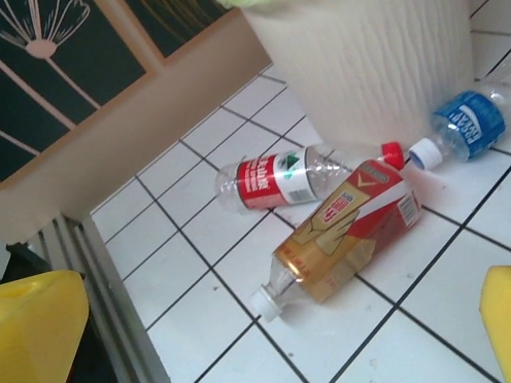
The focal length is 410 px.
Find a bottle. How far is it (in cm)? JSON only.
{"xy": [467, 126], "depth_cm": 40.0}
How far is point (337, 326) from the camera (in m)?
0.367
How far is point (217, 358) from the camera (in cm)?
39.4
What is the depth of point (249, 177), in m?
0.479
